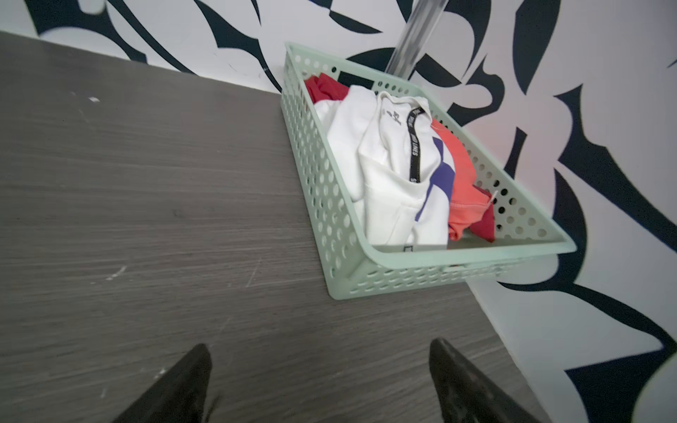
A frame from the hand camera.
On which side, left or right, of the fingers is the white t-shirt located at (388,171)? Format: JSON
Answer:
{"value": "right"}
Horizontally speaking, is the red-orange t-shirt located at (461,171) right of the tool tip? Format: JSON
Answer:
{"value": true}
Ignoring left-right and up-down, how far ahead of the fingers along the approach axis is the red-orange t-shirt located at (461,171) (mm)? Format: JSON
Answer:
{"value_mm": 185}
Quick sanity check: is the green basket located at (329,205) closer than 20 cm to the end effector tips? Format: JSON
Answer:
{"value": true}
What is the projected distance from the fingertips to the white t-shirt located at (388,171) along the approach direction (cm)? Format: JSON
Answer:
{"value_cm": 12.6}
